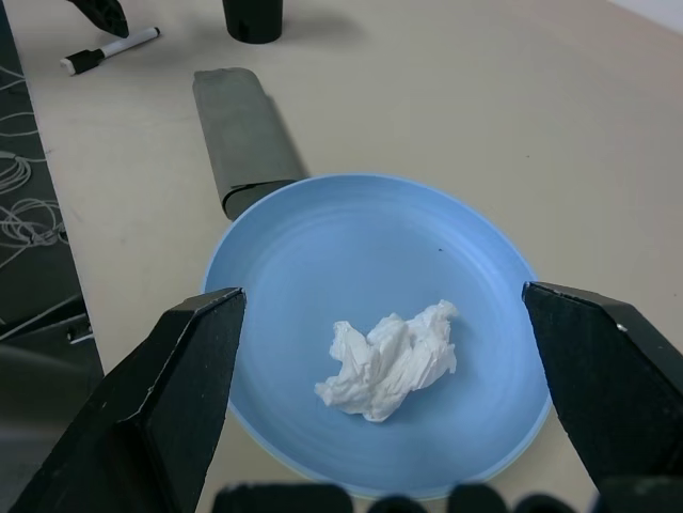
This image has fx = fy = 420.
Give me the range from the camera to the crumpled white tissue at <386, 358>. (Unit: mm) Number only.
199

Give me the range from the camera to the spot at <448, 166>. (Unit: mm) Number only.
346

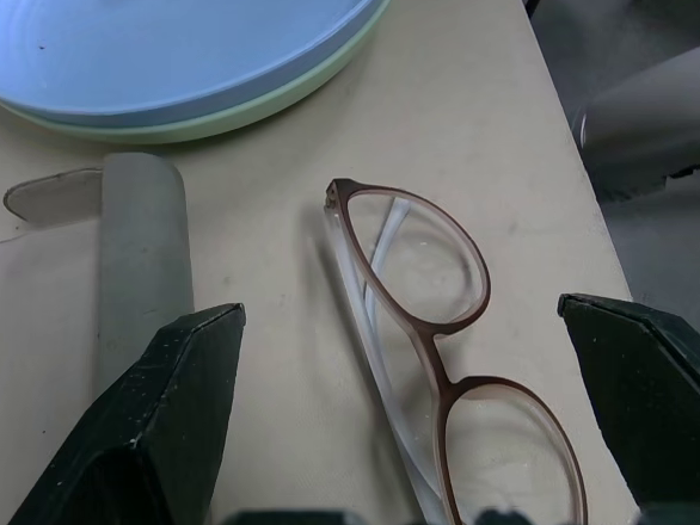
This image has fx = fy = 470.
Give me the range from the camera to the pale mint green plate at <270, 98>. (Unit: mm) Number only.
153

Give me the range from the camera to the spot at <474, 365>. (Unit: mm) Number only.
141

